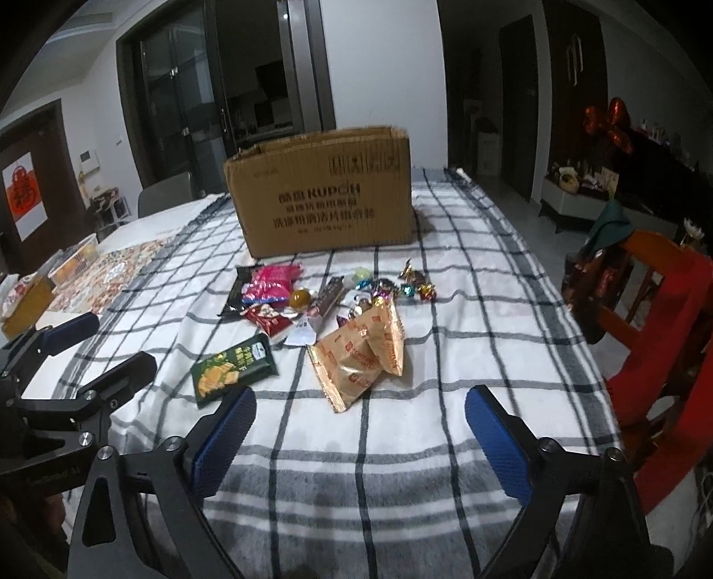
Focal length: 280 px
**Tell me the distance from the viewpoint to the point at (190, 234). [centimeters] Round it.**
53cm

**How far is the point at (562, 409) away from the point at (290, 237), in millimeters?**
371mm

